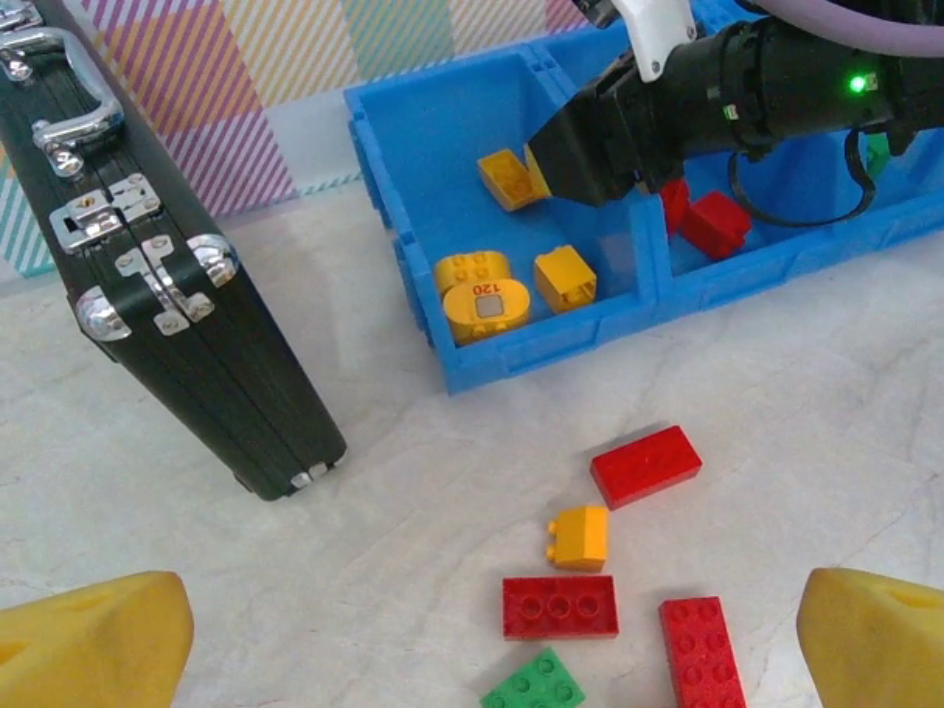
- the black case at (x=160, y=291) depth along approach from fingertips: 0.159 m
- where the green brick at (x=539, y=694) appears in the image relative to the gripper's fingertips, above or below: below
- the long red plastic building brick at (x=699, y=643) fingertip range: 0.287 m
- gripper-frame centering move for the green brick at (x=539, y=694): 0.027 m right and 0.222 m down
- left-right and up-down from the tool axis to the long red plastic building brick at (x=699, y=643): 0.115 m right and 0.205 m down
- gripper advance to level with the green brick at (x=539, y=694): 0.147 m
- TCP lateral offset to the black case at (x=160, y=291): 0.128 m left
